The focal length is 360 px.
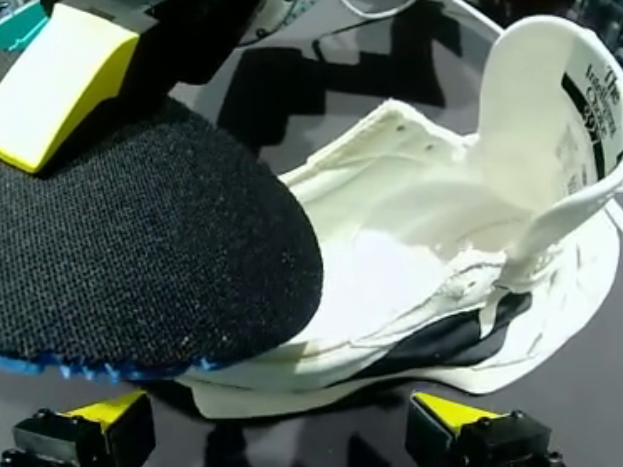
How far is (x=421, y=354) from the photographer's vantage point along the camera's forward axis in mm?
122

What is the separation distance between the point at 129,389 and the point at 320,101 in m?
0.290

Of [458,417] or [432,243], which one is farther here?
[432,243]

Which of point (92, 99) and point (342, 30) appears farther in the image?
point (342, 30)

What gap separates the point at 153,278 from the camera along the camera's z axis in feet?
0.188

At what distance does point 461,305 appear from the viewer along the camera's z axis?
10.8 cm

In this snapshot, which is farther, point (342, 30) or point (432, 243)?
point (342, 30)

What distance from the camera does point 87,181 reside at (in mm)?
61

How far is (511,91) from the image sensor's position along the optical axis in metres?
0.097

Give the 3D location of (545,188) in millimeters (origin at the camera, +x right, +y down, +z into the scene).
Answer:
(97, -21, 123)

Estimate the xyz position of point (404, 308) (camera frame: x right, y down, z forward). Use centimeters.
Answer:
(2.7, 2.1, 9.8)

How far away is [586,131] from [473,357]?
0.114 meters

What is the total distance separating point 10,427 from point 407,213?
299mm

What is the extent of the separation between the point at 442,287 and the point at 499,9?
3144 mm

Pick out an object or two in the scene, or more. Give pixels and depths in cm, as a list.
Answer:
- tongue [526, 72]: 8.7 cm

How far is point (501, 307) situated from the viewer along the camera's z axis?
138 millimetres

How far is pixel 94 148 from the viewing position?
6.6cm

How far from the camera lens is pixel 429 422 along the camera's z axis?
0.088 meters
